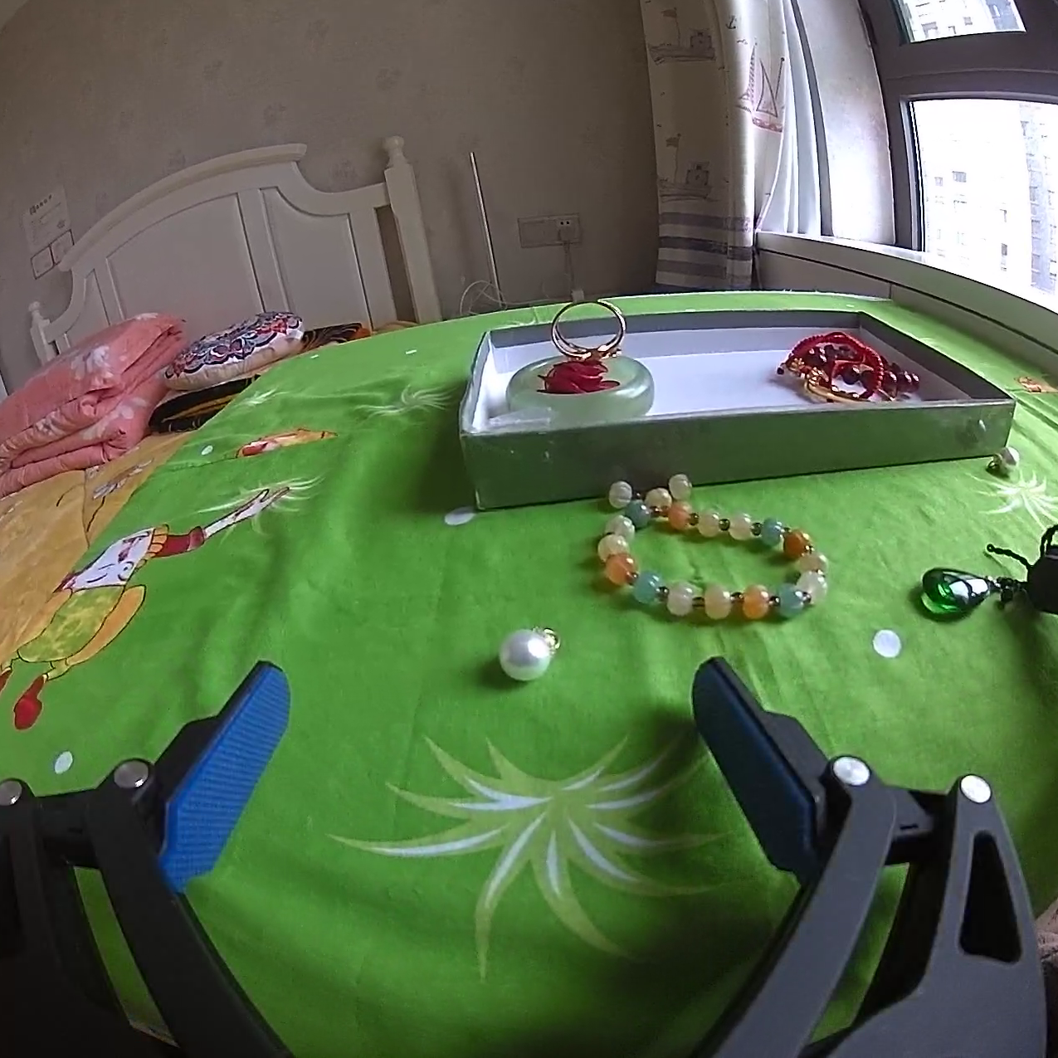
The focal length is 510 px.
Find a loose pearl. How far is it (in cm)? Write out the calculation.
Pixel: (523, 656)
Edges: (511, 679), (541, 628)
Apparent size = √((541 - 511)² + (679 - 628)²) = 59 px
True size ≈ 1.6 cm
Depth = focal length · true size / apparent size = 510 · 1.6 / 59 = 13.8 cm
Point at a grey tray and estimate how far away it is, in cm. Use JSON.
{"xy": [734, 457], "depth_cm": 18.6}
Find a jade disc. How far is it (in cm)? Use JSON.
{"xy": [581, 391], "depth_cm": 24.4}
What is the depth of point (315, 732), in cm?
12.9
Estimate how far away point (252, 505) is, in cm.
24.6
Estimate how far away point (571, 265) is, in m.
1.317
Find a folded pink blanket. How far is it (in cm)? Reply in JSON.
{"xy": [79, 403], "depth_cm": 96.8}
